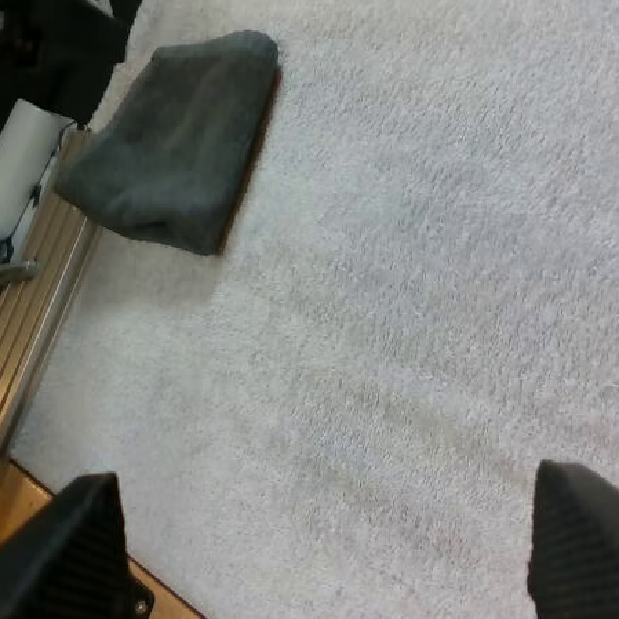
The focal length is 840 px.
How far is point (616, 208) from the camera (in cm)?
39.3
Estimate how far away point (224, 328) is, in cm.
53.9
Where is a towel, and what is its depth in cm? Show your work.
Location: (160, 174)
Endpoints: (131, 237), (193, 44)
Span in pixels = √((193 - 131)² + (237 - 44)²) = 203 px
Physical span ≈ 14.7 cm
Distance = focal length · physical span / span in pixels = 840 · 14.7 / 203 = 60.8 cm
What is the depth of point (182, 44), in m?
0.661
